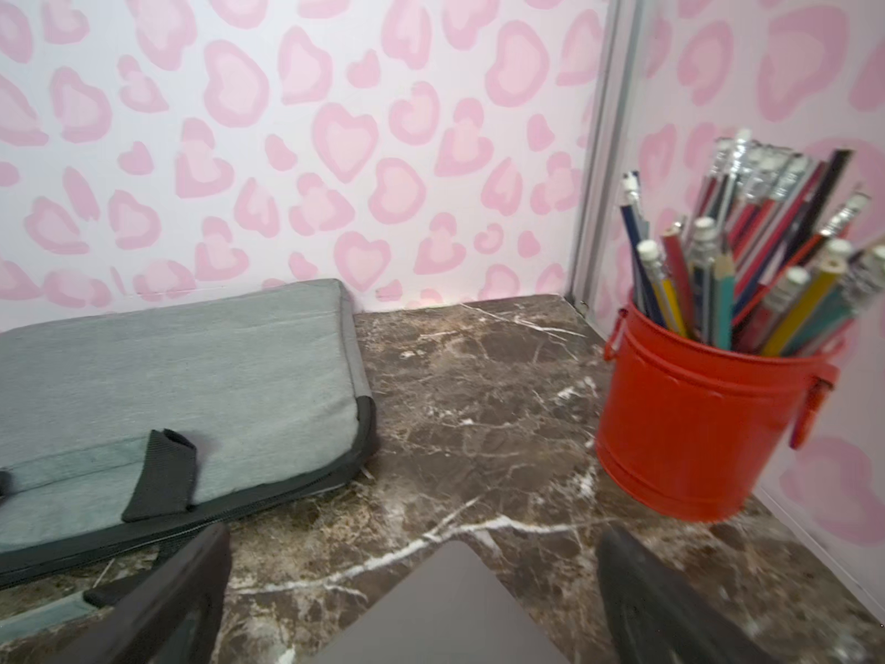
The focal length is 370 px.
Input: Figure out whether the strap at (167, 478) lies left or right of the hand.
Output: left
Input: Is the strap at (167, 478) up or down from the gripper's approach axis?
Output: down
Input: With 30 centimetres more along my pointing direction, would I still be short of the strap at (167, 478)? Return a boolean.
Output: false
